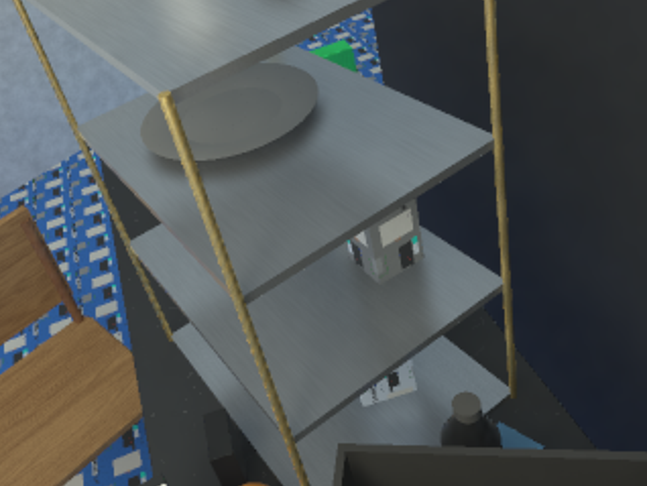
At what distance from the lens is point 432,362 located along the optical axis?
1058 millimetres

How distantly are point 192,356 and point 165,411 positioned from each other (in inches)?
3.80

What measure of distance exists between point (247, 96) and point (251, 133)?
0.303 ft

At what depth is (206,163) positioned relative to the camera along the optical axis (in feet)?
2.619

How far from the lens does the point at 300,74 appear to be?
89.1cm

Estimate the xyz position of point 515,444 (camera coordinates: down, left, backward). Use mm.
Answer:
(240, -230, -901)

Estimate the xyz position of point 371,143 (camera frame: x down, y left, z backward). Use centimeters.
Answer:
(-10.8, -5.1, -76.7)

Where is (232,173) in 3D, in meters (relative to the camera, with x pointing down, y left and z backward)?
(-0.076, 0.099, -0.773)

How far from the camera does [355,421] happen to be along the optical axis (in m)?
1.008

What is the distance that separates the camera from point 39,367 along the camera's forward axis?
1856 millimetres

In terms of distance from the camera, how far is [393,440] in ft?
3.203

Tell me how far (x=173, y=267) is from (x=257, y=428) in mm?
254

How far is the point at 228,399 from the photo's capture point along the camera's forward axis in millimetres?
1075

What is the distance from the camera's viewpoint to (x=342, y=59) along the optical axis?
2.878m

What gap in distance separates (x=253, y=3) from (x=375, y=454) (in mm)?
447

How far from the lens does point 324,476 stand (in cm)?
95.5
